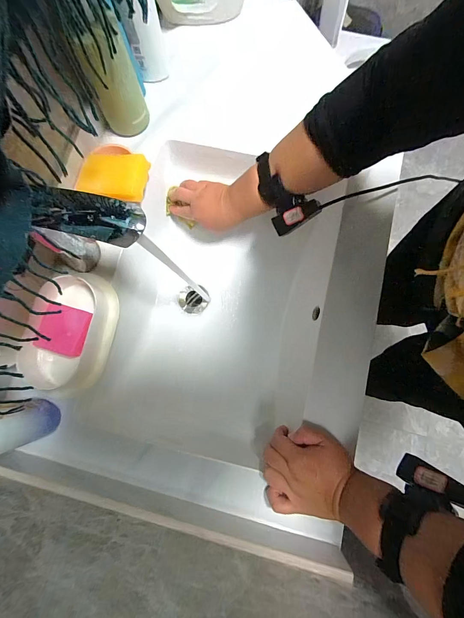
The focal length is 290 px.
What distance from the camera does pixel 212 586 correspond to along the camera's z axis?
27.2 cm

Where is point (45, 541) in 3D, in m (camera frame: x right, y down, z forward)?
(-0.174, 0.217, 0.274)

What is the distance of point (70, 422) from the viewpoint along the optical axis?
407mm

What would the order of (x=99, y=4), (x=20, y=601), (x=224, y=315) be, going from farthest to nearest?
1. (x=224, y=315)
2. (x=99, y=4)
3. (x=20, y=601)

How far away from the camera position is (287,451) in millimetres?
382

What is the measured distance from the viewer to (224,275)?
589 mm

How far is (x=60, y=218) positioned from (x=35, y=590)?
12.33 inches

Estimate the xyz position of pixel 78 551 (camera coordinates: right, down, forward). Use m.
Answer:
(-0.143, 0.226, 0.274)

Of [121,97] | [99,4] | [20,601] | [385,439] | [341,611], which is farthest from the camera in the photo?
[385,439]

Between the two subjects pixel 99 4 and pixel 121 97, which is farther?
pixel 121 97

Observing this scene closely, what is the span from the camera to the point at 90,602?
8.94 inches

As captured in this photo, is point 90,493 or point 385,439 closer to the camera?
point 90,493

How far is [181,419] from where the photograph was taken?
0.460m

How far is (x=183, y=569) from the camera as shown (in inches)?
11.19

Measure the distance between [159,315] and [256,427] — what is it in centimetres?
27.1

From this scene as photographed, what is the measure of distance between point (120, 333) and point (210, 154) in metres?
0.349

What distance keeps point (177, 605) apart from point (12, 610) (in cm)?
12.0

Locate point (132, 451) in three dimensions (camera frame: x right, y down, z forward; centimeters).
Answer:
(-13.9, 19.9, 41.0)

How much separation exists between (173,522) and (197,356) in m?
0.263

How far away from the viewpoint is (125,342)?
1.716ft

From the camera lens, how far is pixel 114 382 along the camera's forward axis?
1.562 feet

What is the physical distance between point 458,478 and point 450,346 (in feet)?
3.621

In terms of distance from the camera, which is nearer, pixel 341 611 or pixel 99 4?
pixel 341 611
